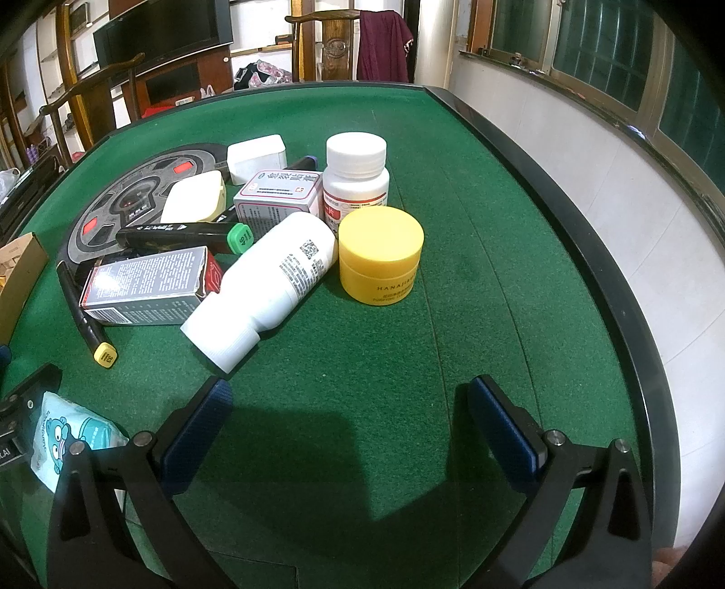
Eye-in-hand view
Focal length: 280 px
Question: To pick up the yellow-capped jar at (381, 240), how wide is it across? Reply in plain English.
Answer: The yellow-capped jar at (381, 240) measures 1.4 inches across.

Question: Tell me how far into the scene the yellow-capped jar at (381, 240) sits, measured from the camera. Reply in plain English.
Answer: From where the picture was taken, the yellow-capped jar at (381, 240) is about 4.8 inches away.

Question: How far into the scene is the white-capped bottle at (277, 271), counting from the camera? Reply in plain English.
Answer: The white-capped bottle at (277, 271) is at a depth of 4.5 inches.

